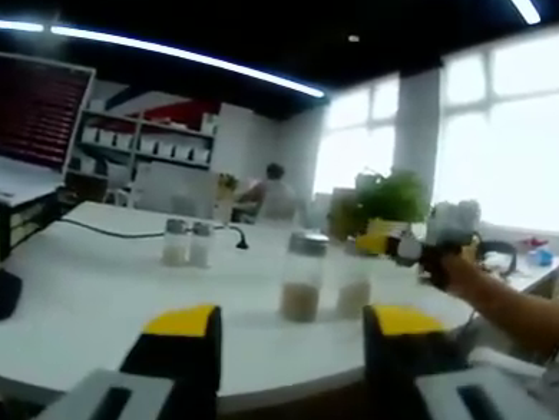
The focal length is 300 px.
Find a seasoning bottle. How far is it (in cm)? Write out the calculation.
Pixel: (304, 271)
Opposite edges: (283, 274), (323, 280)
Size in the image = sqrt((323 - 283)^2 + (280 - 274)^2) = 40 px
Actual size ≈ 5.6 cm
Distance from the camera = focal length * actual size / size in the image = 300 * 5.6 / 40 = 42.0 cm
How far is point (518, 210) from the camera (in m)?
2.004
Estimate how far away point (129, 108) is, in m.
4.768
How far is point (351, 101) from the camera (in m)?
4.404
